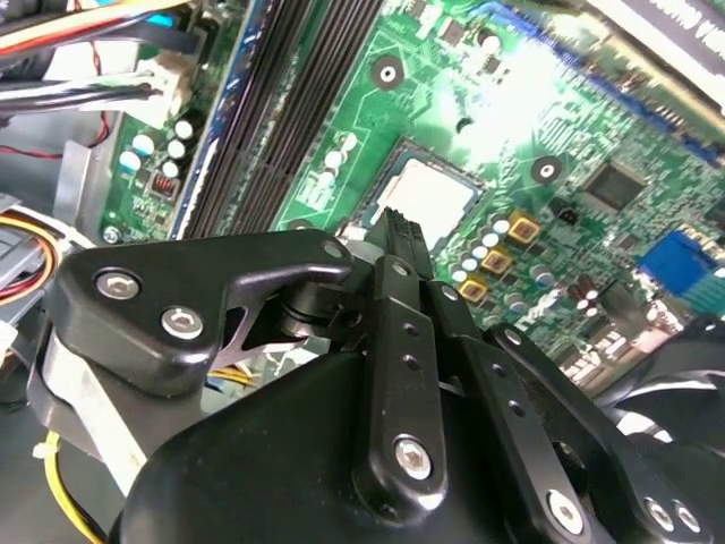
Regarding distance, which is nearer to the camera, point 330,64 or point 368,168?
point 330,64

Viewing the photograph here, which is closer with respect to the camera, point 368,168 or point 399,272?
point 399,272

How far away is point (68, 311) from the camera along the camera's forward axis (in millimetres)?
68

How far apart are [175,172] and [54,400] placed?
4.41 inches

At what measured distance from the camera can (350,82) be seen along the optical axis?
16.4 cm

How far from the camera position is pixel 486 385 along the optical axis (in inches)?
3.51

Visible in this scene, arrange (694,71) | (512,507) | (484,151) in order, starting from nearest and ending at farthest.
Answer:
(512,507), (694,71), (484,151)

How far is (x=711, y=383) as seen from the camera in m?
0.156

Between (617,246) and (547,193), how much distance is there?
46mm

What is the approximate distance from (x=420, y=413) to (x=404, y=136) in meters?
0.127

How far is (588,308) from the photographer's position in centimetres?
20.7

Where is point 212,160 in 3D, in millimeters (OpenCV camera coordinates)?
(-57, -41, 170)

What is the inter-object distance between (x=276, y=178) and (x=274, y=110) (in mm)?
26

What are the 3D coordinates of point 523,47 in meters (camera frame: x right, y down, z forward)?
(0.057, -0.078, 0.157)

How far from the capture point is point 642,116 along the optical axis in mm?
164

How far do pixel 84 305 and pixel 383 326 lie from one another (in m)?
0.053

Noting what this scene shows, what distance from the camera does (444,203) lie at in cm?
18.5

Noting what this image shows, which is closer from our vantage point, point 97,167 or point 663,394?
point 663,394

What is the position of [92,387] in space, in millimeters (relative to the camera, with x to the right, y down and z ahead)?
(-43, 19, 71)

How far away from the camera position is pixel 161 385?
0.231ft

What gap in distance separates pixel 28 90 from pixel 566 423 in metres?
0.161

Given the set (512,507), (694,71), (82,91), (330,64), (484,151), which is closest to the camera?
(512,507)

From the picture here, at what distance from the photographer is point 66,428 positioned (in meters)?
0.082
